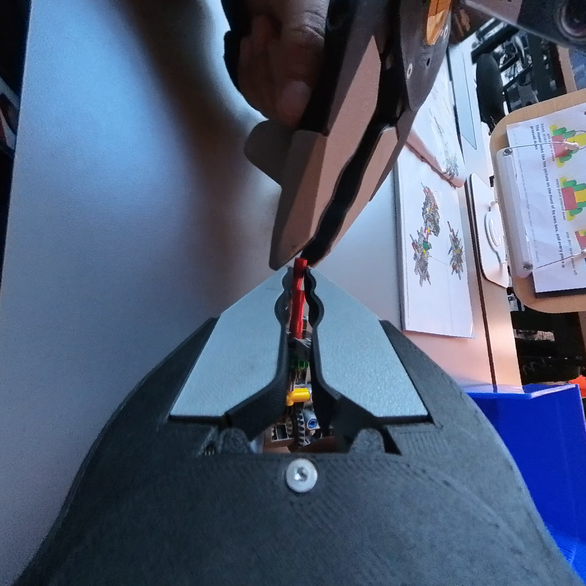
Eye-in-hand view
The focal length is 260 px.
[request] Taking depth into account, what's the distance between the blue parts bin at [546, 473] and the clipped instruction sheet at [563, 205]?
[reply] 40.7 cm.
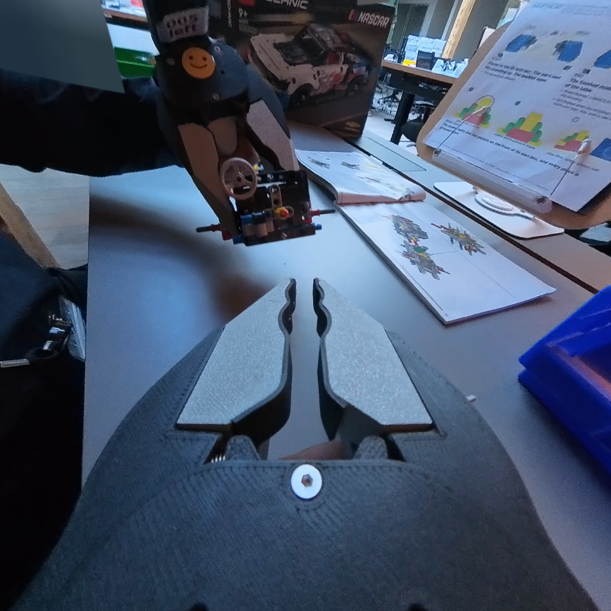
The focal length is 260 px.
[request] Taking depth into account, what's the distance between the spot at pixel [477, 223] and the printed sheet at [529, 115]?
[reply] 16.6 cm.
